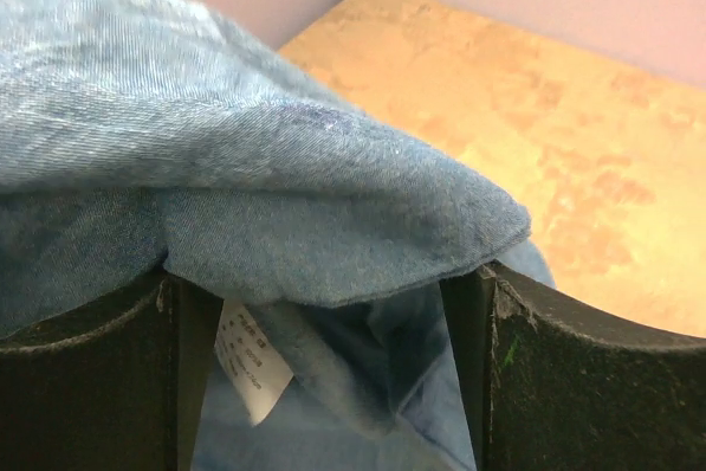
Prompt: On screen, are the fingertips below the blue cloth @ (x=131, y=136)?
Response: Yes.

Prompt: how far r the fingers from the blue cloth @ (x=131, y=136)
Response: The separation between the fingertips and the blue cloth @ (x=131, y=136) measures 7.1 centimeters.

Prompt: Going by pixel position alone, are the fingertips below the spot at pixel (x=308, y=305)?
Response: No.

